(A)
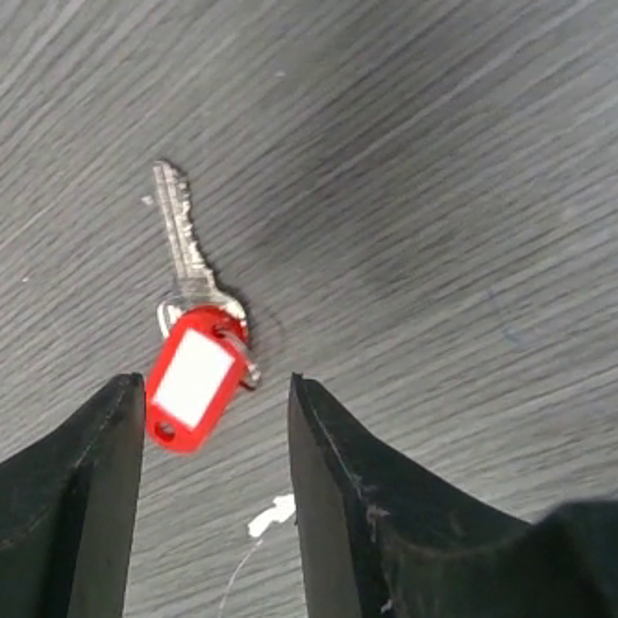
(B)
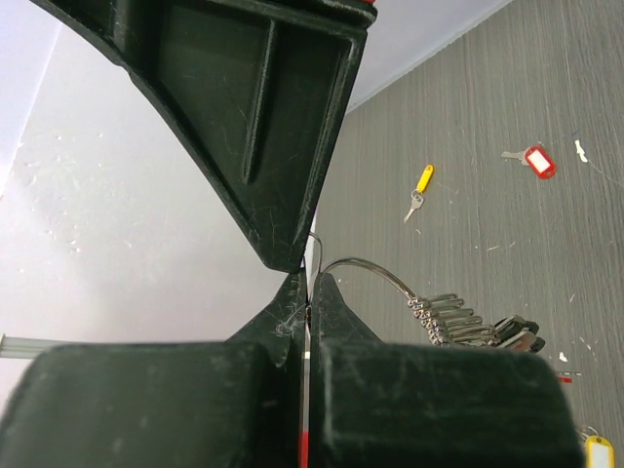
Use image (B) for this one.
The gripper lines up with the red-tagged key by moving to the right.
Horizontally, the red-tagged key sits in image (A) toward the left.
